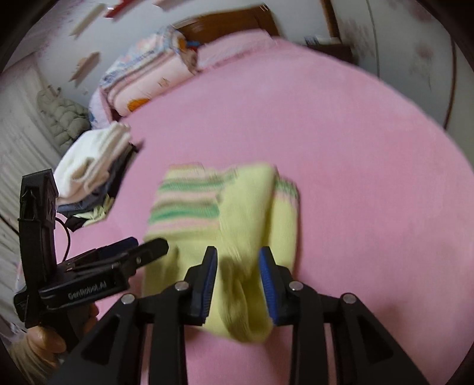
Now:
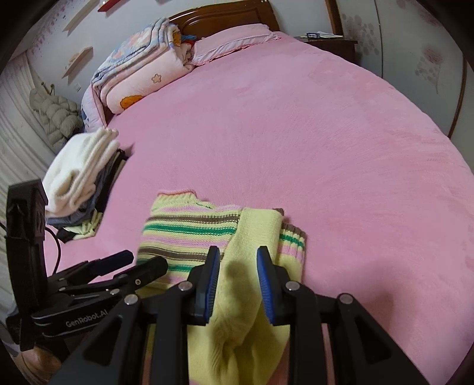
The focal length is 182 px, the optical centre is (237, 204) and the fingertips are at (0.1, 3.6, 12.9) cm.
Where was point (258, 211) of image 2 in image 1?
[254, 167]
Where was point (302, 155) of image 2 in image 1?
[299, 140]
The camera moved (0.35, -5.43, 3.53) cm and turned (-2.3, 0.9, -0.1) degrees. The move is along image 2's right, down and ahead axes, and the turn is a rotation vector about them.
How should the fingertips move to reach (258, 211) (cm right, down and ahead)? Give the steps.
In image 1: (254, 167)
Lens distortion: small
Corrected for the turn = (254, 167) rotated by (2.3, -0.9, 0.1) degrees = (251, 159)
Parallax in y = 159 - 211 = -52 px
Pixels from centre = 159 - 204 = -45 px
Depth = (focal length * move down - pixels from centre * move ahead) / parallax = (182 * (-5.43) - (-45) * 3.53) / (-52) = (-988.26 - (-158.85)) / (-52) = -829.41 / (-52) = 16.0 cm
Right of the camera = (x - centre x) * depth / focal length = (258 - 237) * 16.0 / 182 = 1.8 cm
Down from the camera = (y - centre y) * depth / focal length = (211 - 204) * 16.0 / 182 = 0.6 cm
Offset = (right, down, depth) - fingertips = (1.8, 0.6, 16.0) - (0.1, 3.6, 12.9) = (1.7, -3.0, 3.1) cm
Between the fingers? no
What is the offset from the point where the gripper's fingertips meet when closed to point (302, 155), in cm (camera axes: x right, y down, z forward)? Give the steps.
In image 1: (299, 140)
Lens distortion: too large to triangulate
Depth by eye ≈ 23.9 cm
Right of the camera ≈ 9.2 cm
Down from the camera ≈ -7.0 cm
Offset = (right, down, depth) - fingertips = (9.2, -7.0, 23.9) - (0.1, 3.6, 12.9) = (9.1, -10.6, 11.0) cm
Between the fingers? no
